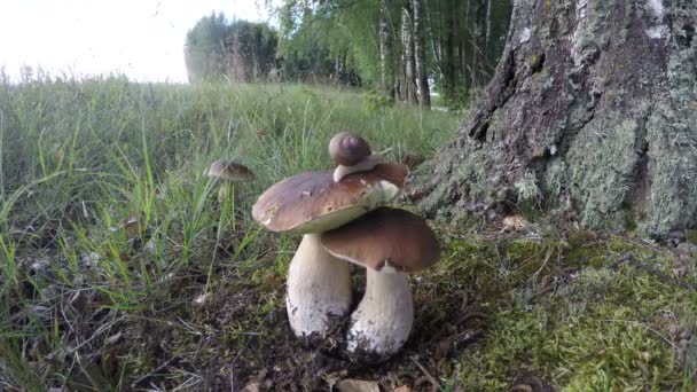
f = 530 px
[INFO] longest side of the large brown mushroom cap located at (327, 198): 11.4 centimetres
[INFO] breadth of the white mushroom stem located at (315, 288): 5.3 centimetres
